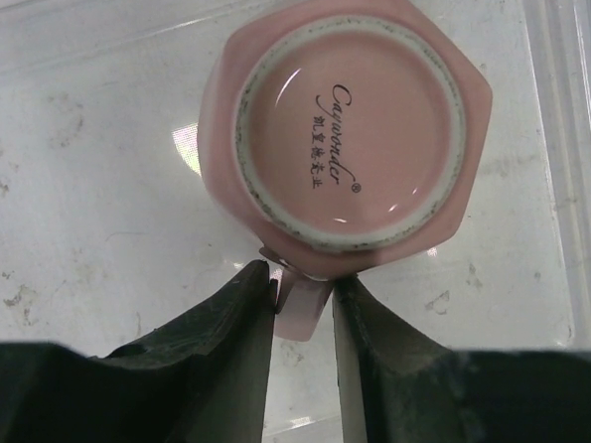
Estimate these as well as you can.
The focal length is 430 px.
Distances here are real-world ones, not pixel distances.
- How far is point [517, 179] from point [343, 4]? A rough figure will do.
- ~15 centimetres
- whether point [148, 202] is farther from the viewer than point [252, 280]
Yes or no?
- yes
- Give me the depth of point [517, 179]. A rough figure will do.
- ~20 centimetres
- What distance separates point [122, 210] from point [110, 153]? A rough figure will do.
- ~3 centimetres
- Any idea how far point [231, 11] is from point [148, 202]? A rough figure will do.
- ~9 centimetres
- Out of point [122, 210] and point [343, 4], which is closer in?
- point [343, 4]
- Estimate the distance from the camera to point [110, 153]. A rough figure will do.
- ~20 centimetres
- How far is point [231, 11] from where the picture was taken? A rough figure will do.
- ~19 centimetres
